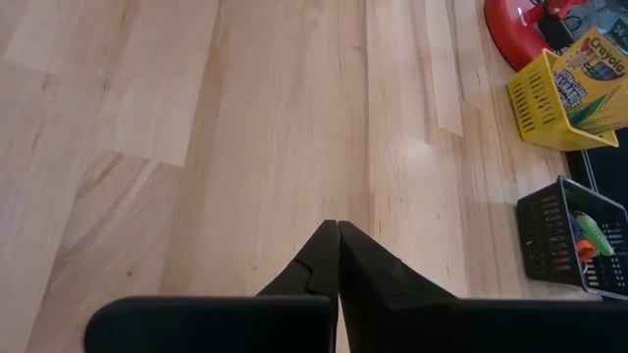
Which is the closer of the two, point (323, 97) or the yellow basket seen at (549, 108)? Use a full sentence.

Between point (323, 97) and the yellow basket seen at (549, 108), the one closer to the camera is point (323, 97).

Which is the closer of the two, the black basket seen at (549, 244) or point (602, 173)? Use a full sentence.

Between the black basket seen at (549, 244) and point (602, 173), the one closer to the camera is the black basket seen at (549, 244).

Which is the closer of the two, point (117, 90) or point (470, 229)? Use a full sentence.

Between point (117, 90) and point (470, 229), the one closer to the camera is point (117, 90).

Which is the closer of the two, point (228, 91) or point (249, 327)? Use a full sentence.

Between point (228, 91) and point (249, 327), the one closer to the camera is point (249, 327).

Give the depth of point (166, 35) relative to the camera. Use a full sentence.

The depth at point (166, 35) is 20.2 cm.

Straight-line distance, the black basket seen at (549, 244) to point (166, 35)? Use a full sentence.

The distance from the black basket seen at (549, 244) to point (166, 35) is 38.4 cm.

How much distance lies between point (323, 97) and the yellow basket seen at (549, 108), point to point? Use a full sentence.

The distance from point (323, 97) to the yellow basket seen at (549, 108) is 30.7 cm.

